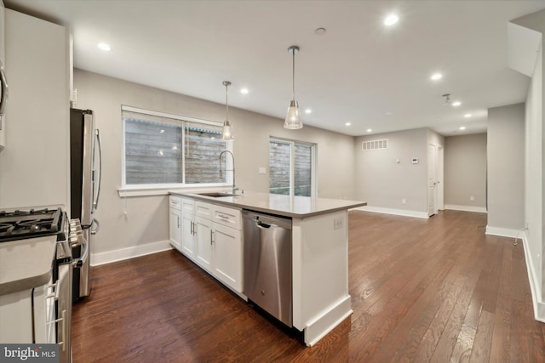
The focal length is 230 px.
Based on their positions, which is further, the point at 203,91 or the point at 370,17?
the point at 203,91

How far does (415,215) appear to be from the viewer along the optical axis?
248 inches

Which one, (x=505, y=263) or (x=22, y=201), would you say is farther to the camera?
(x=505, y=263)

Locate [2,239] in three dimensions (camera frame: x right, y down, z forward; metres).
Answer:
(-1.03, 0.22, 0.87)

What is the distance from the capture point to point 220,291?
2309 mm

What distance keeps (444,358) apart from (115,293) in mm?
2790

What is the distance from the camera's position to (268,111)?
184 inches

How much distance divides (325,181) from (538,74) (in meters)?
4.71

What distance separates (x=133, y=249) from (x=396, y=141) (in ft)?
22.8

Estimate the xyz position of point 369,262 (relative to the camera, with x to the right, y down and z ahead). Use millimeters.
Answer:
(1290, 1080, 3039)

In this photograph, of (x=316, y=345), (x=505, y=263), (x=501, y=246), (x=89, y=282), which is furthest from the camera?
(x=501, y=246)

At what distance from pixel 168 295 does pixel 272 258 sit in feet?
4.10

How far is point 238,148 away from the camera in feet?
14.3

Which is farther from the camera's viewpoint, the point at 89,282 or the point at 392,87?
the point at 392,87

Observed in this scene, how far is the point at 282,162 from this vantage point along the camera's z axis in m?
5.62

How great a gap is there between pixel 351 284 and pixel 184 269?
1986mm

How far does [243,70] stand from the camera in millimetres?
2871

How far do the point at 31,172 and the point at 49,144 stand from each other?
26 cm

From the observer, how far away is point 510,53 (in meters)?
2.43

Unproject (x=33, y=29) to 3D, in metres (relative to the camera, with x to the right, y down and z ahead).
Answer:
(-1.93, -1.23, 1.84)

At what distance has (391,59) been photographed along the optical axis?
2586 millimetres

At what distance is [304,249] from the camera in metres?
1.57

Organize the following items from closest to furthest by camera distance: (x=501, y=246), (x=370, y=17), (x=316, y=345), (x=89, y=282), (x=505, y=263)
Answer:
(x=316, y=345) → (x=370, y=17) → (x=89, y=282) → (x=505, y=263) → (x=501, y=246)
